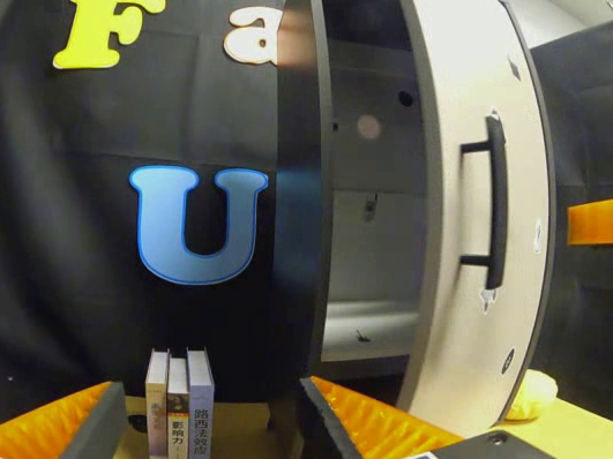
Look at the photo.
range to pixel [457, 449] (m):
0.084
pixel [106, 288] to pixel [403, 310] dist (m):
0.641
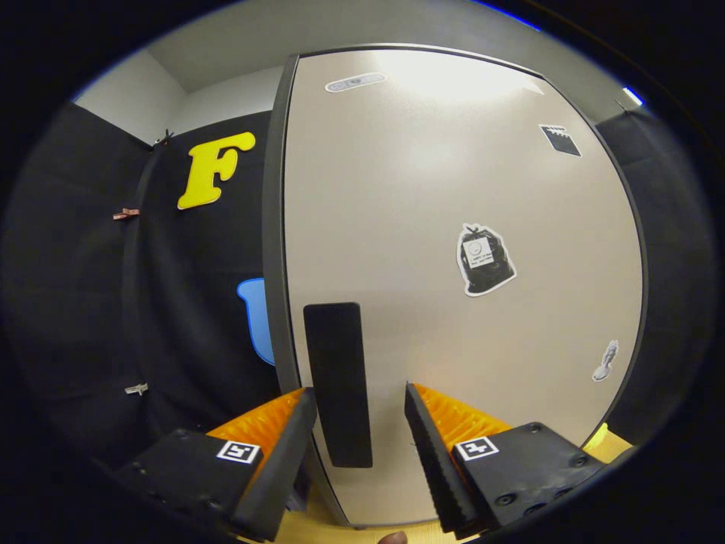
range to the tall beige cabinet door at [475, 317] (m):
0.133
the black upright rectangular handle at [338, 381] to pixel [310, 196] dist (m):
0.122
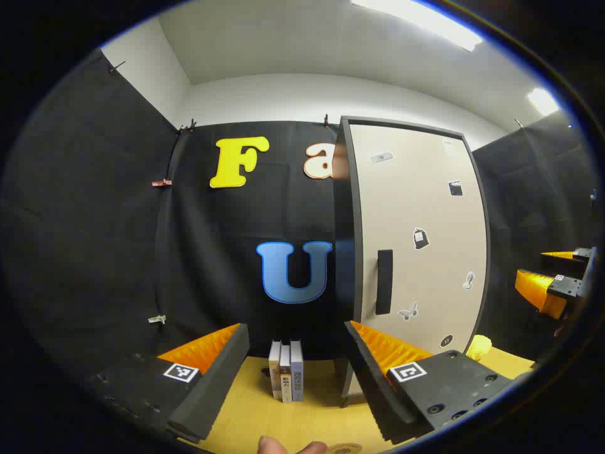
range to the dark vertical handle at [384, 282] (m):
0.357
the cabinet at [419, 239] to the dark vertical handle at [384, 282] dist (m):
0.134
